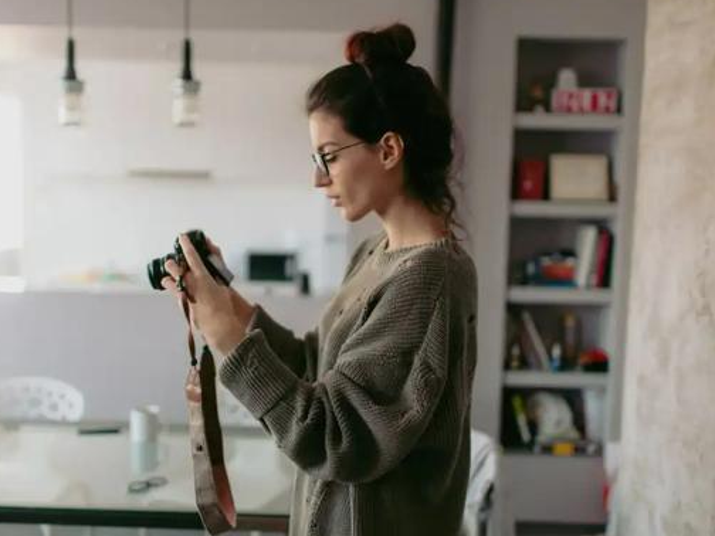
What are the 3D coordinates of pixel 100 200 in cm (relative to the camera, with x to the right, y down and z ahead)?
(-183, -48, 537)

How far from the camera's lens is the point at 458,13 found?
292 centimetres

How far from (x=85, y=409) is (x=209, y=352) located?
2.26 m

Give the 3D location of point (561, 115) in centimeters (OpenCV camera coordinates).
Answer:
(80, -60, 299)

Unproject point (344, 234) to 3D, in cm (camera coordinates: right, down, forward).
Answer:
(-9, -23, 526)

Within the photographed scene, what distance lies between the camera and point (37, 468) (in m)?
2.01

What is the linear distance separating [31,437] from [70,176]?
11.0 feet

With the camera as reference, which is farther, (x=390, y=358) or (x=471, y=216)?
(x=471, y=216)

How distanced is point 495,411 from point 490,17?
1548 millimetres

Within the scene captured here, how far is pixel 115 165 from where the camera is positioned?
518 centimetres

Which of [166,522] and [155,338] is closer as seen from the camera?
[166,522]

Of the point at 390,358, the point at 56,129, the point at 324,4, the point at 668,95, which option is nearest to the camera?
the point at 390,358

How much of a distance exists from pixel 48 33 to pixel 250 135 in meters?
2.21

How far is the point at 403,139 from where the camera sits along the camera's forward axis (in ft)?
3.41

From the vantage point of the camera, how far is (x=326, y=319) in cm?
118

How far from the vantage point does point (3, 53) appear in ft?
11.2

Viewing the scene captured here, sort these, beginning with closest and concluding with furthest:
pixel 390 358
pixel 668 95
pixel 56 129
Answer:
pixel 390 358 → pixel 668 95 → pixel 56 129

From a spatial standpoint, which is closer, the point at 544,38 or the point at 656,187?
the point at 656,187

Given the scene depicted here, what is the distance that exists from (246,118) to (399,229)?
13.9 ft

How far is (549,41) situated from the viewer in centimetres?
313

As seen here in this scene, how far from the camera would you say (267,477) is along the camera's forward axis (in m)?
2.01

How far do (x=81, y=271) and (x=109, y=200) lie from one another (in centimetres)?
56

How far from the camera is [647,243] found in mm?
1672
